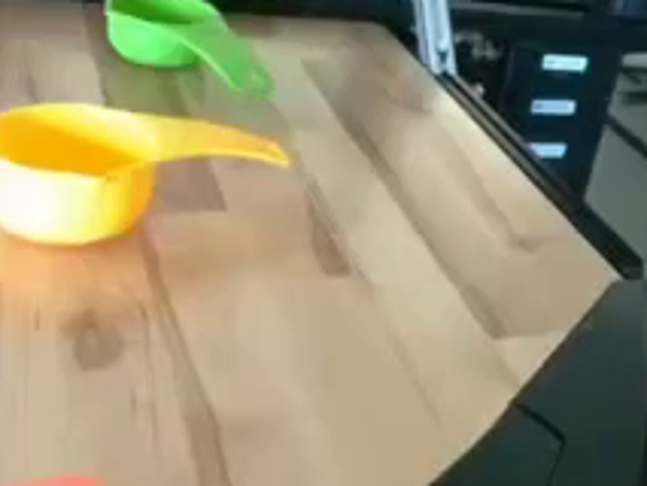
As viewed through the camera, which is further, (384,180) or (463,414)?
(384,180)

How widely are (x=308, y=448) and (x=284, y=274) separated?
11.4 centimetres

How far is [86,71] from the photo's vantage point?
2.104 feet

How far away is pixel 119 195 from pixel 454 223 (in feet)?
0.559

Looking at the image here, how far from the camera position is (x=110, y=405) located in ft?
1.239

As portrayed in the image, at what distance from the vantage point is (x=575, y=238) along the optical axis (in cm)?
53.2

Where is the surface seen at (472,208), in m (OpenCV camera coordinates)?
(0.083, -0.019, 0.546)

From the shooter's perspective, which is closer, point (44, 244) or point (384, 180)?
point (44, 244)

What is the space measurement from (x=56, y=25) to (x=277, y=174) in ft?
0.779

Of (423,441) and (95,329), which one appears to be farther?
(95,329)

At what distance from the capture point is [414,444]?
0.372m

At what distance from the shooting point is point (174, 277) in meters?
0.452

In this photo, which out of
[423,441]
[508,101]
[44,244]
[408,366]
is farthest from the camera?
[508,101]

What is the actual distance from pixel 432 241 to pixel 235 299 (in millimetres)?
115

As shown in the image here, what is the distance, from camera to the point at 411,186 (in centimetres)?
55.9

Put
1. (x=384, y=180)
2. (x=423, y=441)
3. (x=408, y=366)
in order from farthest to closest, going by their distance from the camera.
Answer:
1. (x=384, y=180)
2. (x=408, y=366)
3. (x=423, y=441)

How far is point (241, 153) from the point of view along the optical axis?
48.9 centimetres

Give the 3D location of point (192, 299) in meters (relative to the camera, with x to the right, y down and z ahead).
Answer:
(-0.051, 0.022, 0.440)

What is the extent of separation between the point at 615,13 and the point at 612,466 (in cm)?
88.5

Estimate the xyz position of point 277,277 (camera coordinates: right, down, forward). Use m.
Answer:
(-0.018, 0.015, 0.461)

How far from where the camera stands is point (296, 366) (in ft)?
1.332

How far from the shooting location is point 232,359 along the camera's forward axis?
0.407m

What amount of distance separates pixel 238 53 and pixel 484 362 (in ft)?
0.981
